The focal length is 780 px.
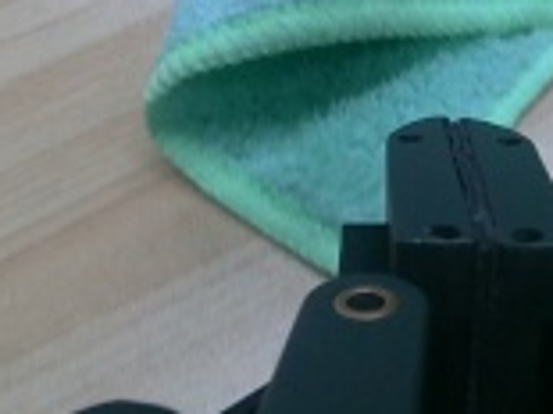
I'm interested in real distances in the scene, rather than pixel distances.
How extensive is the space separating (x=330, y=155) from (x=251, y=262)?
2.4 centimetres

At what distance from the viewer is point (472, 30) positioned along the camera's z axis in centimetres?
14.8

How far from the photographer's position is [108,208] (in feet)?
0.478

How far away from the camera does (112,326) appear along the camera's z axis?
0.444 feet

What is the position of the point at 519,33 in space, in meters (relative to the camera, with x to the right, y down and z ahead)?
(0.049, -0.035, 0.150)

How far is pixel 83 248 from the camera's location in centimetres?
14.3

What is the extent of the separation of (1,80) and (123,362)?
65 millimetres

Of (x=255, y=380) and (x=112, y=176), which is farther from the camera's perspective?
(x=112, y=176)

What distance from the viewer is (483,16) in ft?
0.484

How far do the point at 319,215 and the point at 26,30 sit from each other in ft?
0.248

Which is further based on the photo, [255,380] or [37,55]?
[37,55]

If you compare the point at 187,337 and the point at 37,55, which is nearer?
the point at 187,337

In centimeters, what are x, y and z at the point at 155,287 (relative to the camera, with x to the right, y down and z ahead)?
(-2.0, 1.4, 13.8)

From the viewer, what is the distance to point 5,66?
0.535ft

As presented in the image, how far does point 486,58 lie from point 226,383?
79 millimetres

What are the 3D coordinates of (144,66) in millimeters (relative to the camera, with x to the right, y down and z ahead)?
(-25, -28, 160)

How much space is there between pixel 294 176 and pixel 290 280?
0.019m

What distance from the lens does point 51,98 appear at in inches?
6.24

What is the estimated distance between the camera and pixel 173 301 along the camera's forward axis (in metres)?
0.136

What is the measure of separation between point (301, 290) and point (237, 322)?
1.2cm

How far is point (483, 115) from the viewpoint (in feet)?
0.472
